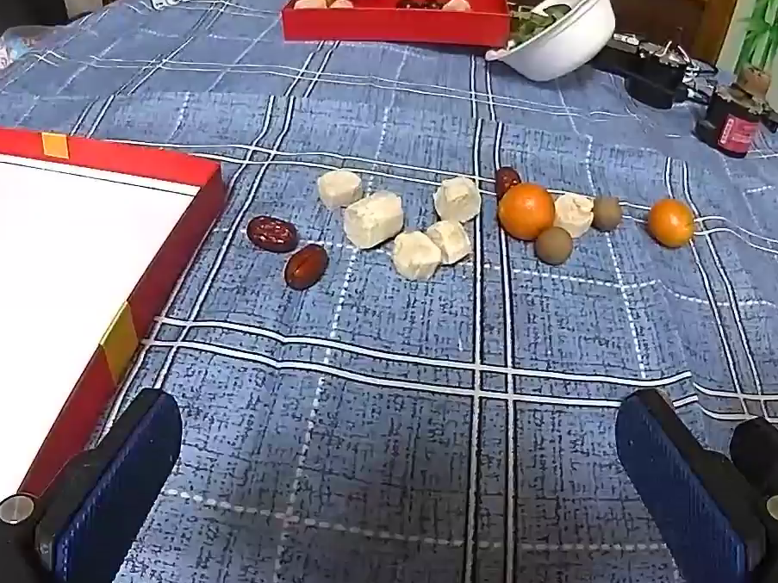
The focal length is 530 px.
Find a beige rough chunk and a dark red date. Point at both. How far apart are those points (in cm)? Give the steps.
Beige rough chunk: pixel (374, 219), depth ≈ 28.1 cm
Dark red date: pixel (273, 234), depth ≈ 27.8 cm
Difference across the image ≈ 5.4 cm
Depth difference = 28.1 − 27.8 = 0.3 cm
Total distance = √(difference across the image² + depth difference²) = √(5.4² + 0.3²) = 5.4 cm
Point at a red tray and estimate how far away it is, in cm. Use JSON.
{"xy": [374, 21], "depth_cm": 49.9}
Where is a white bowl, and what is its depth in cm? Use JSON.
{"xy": [575, 40], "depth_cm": 42.1}
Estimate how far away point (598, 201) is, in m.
0.32
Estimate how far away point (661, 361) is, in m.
0.25
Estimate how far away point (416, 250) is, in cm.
27.8
